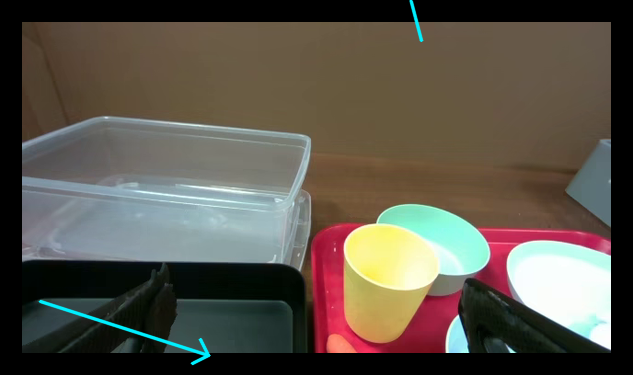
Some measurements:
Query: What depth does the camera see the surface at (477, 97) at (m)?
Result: I'd say 0.558 m.
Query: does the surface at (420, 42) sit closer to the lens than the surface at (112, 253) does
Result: No
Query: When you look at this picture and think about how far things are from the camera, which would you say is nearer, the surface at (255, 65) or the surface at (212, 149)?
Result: The surface at (212, 149).
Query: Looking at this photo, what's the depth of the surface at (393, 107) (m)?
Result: Estimated at 0.572 m.
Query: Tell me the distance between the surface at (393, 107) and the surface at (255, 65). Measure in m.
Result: It's about 0.270 m.
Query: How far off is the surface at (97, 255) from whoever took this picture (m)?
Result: Close to 0.300 m.
